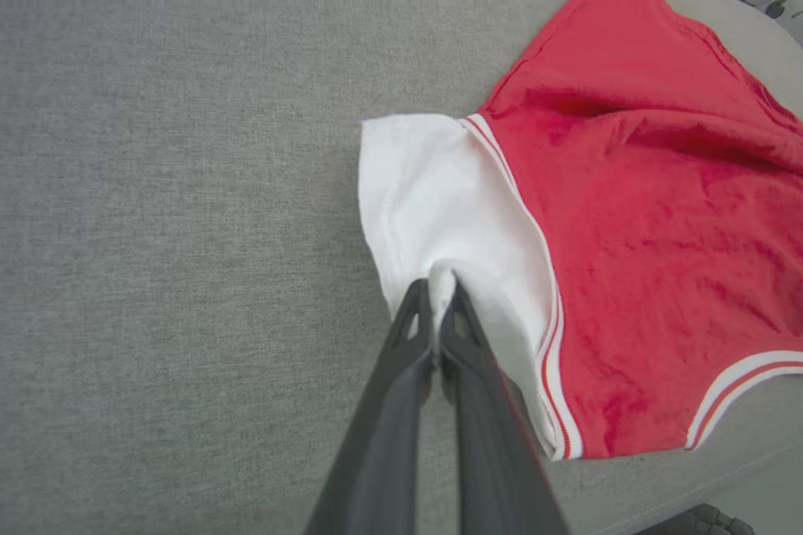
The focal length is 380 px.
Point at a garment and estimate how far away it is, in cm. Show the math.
Pixel: (639, 212)
Edge pixels: (529, 47), (721, 414)
Size in pixels = sqrt((721 - 529)^2 + (414 - 47)^2) = 414 px
Real size ≈ 24.0 cm
Distance = focal length * real size / size in pixels = 380 * 24.0 / 414 = 22.0 cm
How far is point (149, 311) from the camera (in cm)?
13.5
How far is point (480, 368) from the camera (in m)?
0.073
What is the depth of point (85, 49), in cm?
15.5
